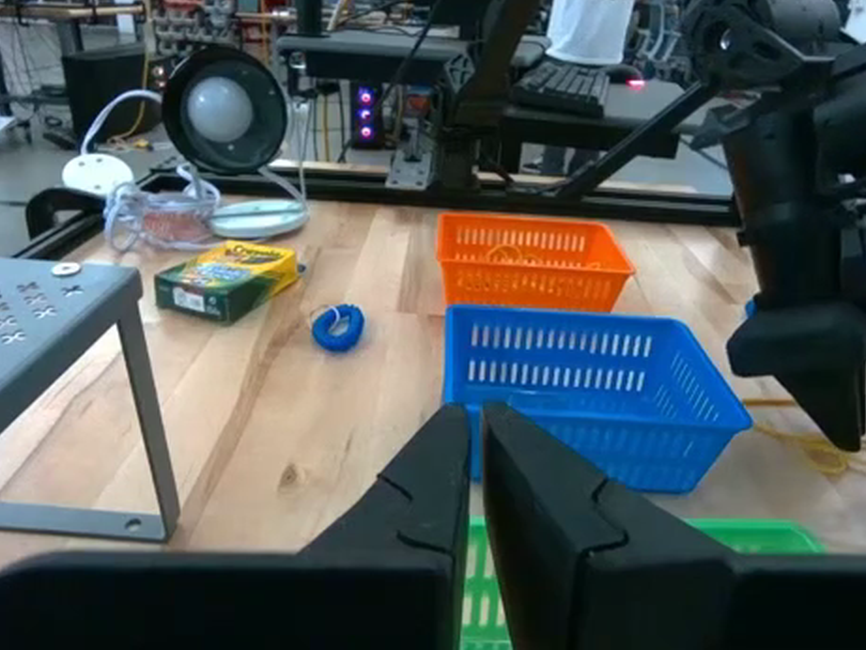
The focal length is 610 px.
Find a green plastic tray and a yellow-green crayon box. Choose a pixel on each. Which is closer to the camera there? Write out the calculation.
Green plastic tray: at (483, 605), depth ≈ 24.7 cm
Yellow-green crayon box: at (237, 275), depth ≈ 48.6 cm
Depths: 24.7 < 48.6
Closer to the camera: green plastic tray
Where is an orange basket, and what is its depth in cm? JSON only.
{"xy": [538, 273], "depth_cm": 46.3}
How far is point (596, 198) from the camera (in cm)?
76.1
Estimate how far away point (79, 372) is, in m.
0.399
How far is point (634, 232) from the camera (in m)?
0.706
